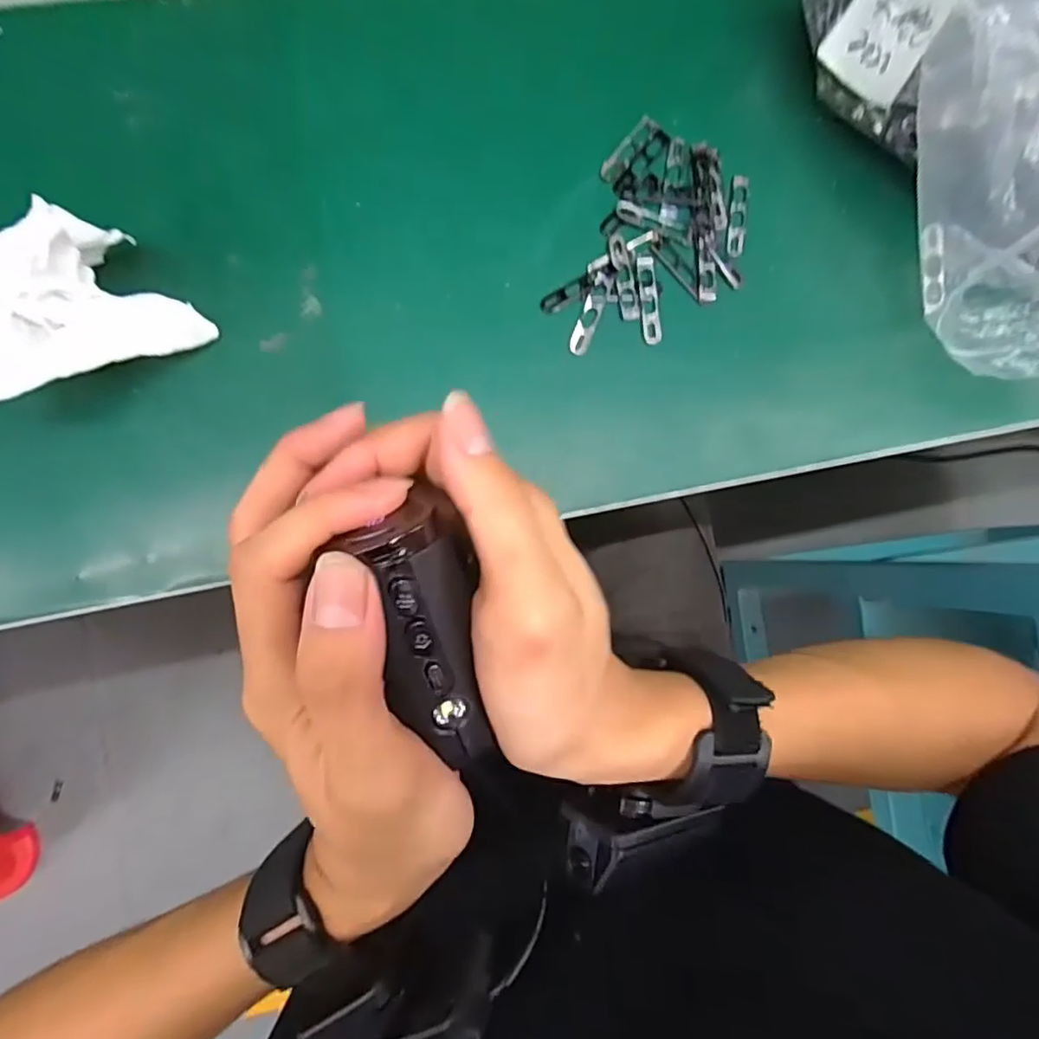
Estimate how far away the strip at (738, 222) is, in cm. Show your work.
Edge pixels: (741, 175), (734, 259)
True span ≈ 4.5 cm
Apparent span = √((741 − 734)² + (259 − 175)²) = 84 px
Focal length ≈ 580 px
Depth = focal length × true span ÷ apparent span = 580 × 4.5 ÷ 84 = 31.1 cm
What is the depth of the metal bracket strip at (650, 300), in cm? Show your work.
Edge pixels: (645, 255), (653, 345)
True span ≈ 4.8 cm
Apparent span = √((653 − 645)² + (345 − 255)²) = 90 px
Depth = focal length × true span ÷ apparent span = 580 × 4.8 ÷ 90 = 30.9 cm
